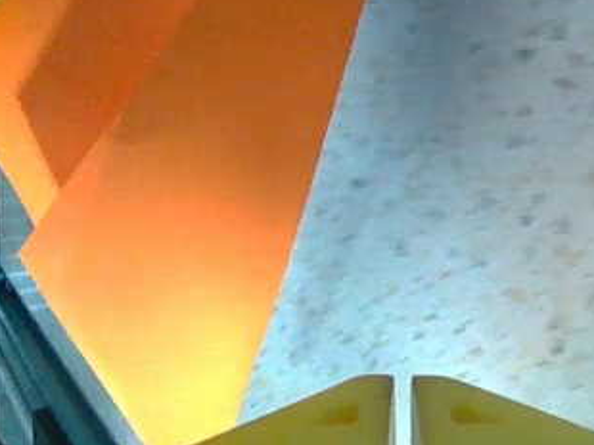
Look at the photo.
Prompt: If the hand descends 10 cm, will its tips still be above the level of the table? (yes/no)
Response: No.

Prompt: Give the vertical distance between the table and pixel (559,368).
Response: 0.0 cm.

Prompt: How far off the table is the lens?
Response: 11.8 cm.

